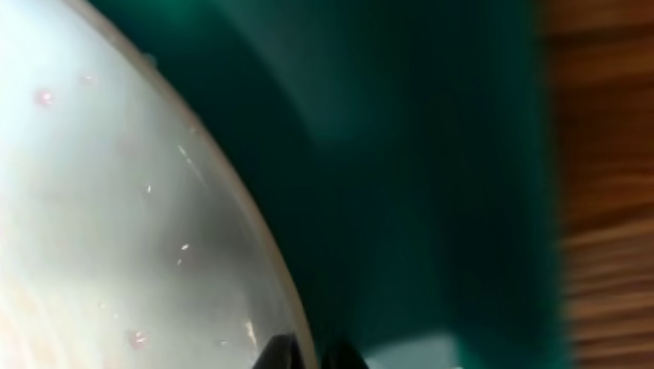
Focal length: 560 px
Q1. Check whether the distance from the camera to the plate near (x=26, y=183) is below 5 centimeters.
A: No B: Yes
A1. A: No

Q2. What depth does the camera see the surface at (x=437, y=327) at?
A: 40.3 centimeters B: 19.8 centimeters C: 82.1 centimeters D: 9.7 centimeters
A2. D: 9.7 centimeters

Q3. Distance from camera to the surface at (x=429, y=274): does it exceed 5 centimeters?
A: No B: Yes
A3. B: Yes

Q4. Tell me the distance from the viewpoint to the surface at (x=36, y=238).
A: 18.3 centimeters B: 9.8 centimeters
A4. B: 9.8 centimeters

Q5. Distance of the plate near (x=26, y=183) relative to the surface at (x=429, y=274)?
A: 3.5 centimeters B: 14.3 centimeters C: 7.1 centimeters D: 29.0 centimeters
A5. C: 7.1 centimeters

